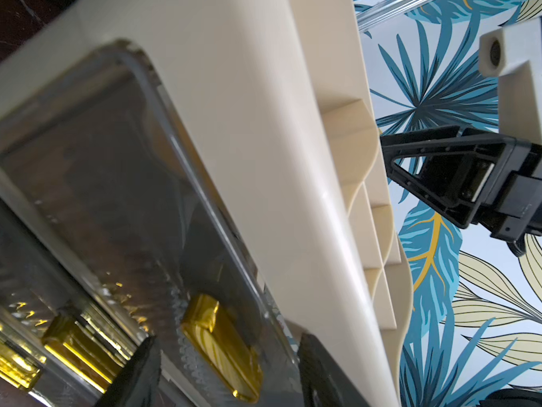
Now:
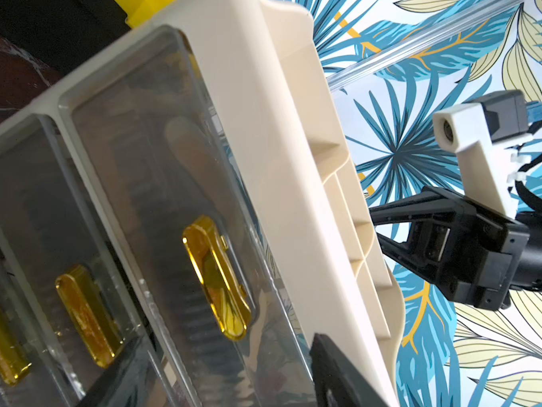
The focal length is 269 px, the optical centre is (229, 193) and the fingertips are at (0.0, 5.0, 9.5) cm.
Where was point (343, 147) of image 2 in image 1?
[365, 102]
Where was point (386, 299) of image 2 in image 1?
[394, 279]
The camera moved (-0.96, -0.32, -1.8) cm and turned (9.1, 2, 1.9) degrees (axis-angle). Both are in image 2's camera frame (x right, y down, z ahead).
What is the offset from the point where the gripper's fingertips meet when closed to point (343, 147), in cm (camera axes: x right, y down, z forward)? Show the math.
Match in image 1: (365, 102)
Lens distortion: small, but non-square pixels can throw off triangulation
Estimated depth ≈ 23.0 cm
Right of the camera ≈ 9.8 cm
Down from the camera ≈ -3.7 cm
Offset = (right, down, depth) - fingertips = (9.8, -3.7, 23.0) - (0.0, 5.0, 9.5) = (9.8, -8.7, 13.5) cm
Between the fingers? no
